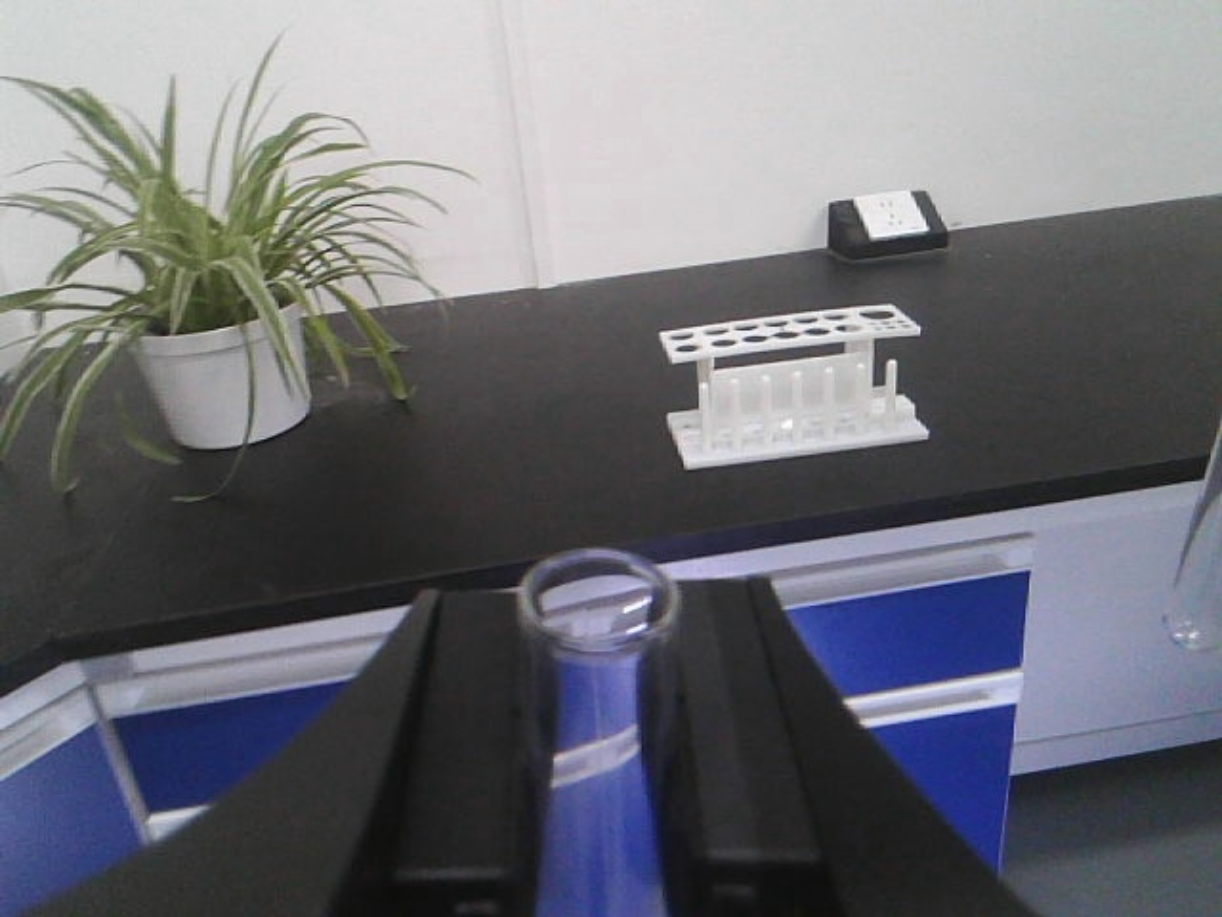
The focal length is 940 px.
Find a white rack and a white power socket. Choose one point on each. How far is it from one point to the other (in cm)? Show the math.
White rack: at (804, 405), depth ≈ 84.2 cm
White power socket: at (892, 214), depth ≈ 135.6 cm
Difference in the image plane ≈ 36.9 cm
Depth difference = 135.6 - 84.2 = 51.4 cm
Total distance = sqrt(difference in the image plane^2 + depth difference^2) = sqrt(36.9^2 + 51.4^2) = 63.3 cm
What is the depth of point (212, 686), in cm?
74.3
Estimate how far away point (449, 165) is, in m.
1.284
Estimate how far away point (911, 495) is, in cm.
73.8
